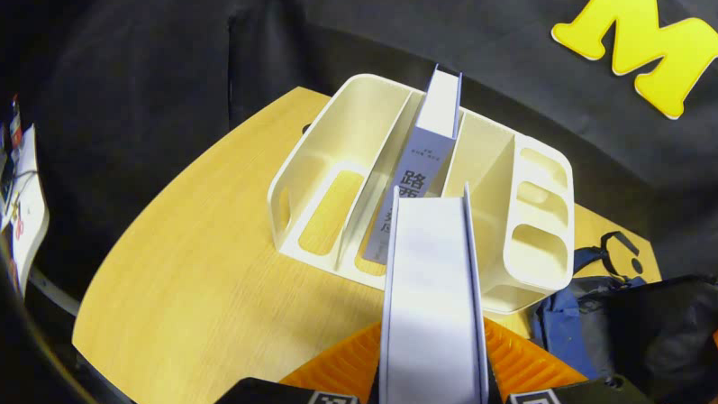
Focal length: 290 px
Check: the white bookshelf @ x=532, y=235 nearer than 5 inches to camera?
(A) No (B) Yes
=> (A) No
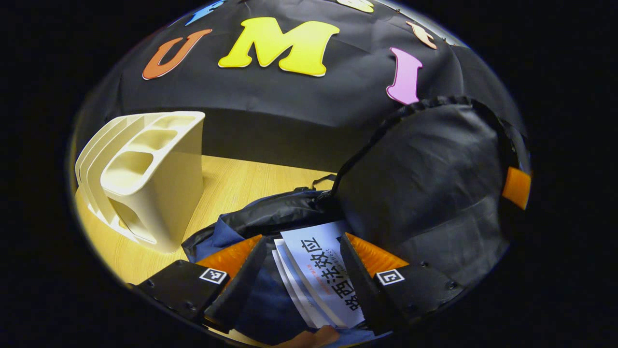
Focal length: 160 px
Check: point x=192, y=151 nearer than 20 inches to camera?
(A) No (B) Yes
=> (B) Yes
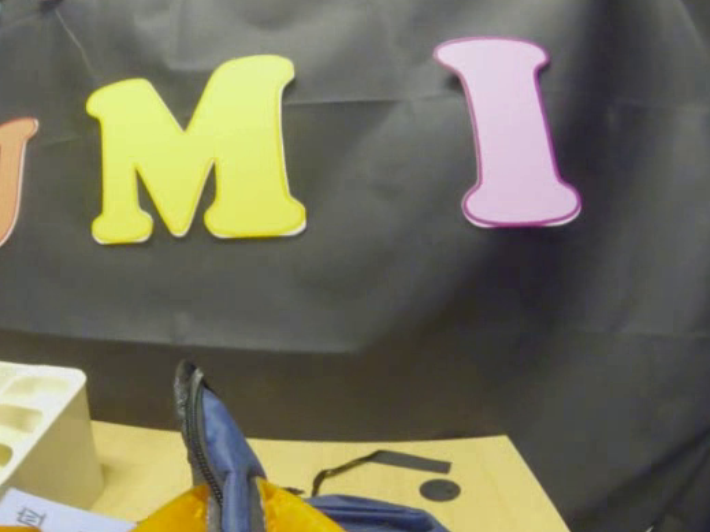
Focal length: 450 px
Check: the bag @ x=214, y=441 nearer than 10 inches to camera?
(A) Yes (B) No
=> (A) Yes
